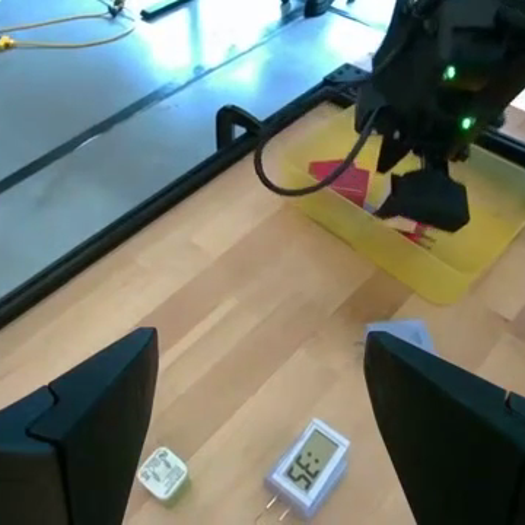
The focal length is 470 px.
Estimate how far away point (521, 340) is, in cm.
47.3
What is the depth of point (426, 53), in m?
0.321
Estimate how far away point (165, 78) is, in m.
2.333
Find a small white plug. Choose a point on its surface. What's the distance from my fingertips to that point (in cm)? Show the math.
Where the fingertips would meet: pixel (259, 349), depth ≈ 11.0 cm
Small white plug: pixel (164, 470), depth ≈ 37.1 cm
Ahead = object depth − fingertip depth = 37.1 − 11.0 = 26.1 cm
Right of the fingertips ≈ -5.1 cm
Down from the fingertips ≈ 14.1 cm
Distance = √(ahead² + right² + down²) = √(26.1² + (-5.1)² + 14.1²) = 30.1 cm
